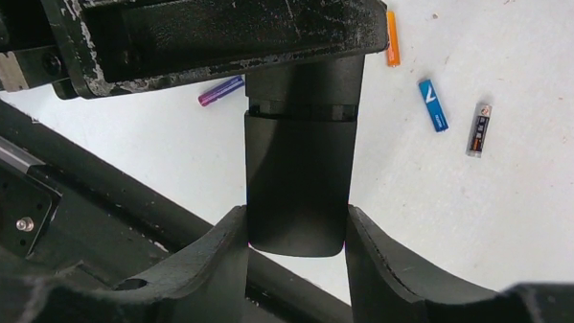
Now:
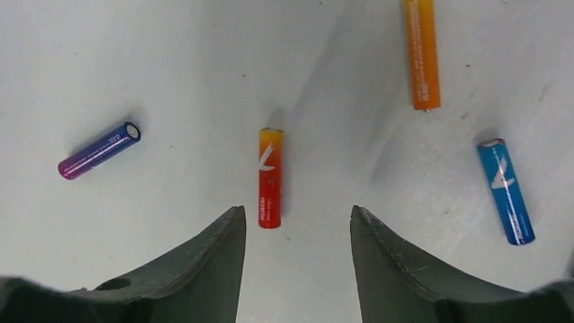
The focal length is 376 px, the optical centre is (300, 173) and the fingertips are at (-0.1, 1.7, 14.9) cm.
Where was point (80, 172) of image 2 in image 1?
[210, 102]
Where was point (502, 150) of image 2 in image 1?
[429, 84]
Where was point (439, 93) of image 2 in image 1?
[399, 57]
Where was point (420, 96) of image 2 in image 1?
[390, 58]
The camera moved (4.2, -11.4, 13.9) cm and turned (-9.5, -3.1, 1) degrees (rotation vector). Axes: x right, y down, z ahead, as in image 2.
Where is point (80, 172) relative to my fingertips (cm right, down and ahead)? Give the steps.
Match in image 1: (210, 102)
Lens distortion: small
With the camera's turn undone = (210, 102) rotated by (9.5, 3.1, -1) degrees = (226, 37)
Shift in x = 226 - 80 = 146 px
Pixels from centre = 226 - 300 = -74 px
Depth = (focal length × move right - pixels from centre × move ahead) / shift = (376 × 4.2 - (-74) × 13.9) / 146 = (1579.2 - (-1028.6)) / 146 = 2607.8 / 146 = 17.9 cm
Right of the camera = (x - centre x) × depth / focal length = (80 - 300) × 17.9 / 376 = -10.5 cm
Down from the camera = (y - centre y) × depth / focal length = (172 - 173) × 17.9 / 376 = 0.0 cm
Offset = (right, down, depth) - fingertips = (-10.5, 0.0, 17.9) - (-0.1, 1.7, 14.9) = (-10.4, -1.7, 3.0) cm
Between the fingers? no
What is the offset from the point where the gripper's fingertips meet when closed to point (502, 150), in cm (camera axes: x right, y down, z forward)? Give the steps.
Match in image 1: (429, 84)
Lens distortion: small
With the camera's turn undone = (429, 84) rotated by (9.5, 3.1, -1) degrees = (458, 9)
Shift in y = 9 - 150 = -141 px
Pixels from centre = 9 - 173 = -164 px
Depth = (focal length × move down - pixels from centre × move ahead) / shift = (376 × (-11.4) - (-164) × 13.9) / (-141) = (-4286.4 - (-2279.6)) / (-141) = -2006.8 / (-141) = 14.2 cm
Right of the camera = (x - centre x) × depth / focal length = (502 - 300) × 14.2 / 376 = 7.6 cm
Down from the camera = (y - centre y) × depth / focal length = (150 - 173) × 14.2 / 376 = -0.9 cm
Offset = (right, down, depth) - fingertips = (7.6, -0.9, 14.2) - (-0.1, 1.7, 14.9) = (7.7, -2.6, -0.7) cm
Between the fingers? no
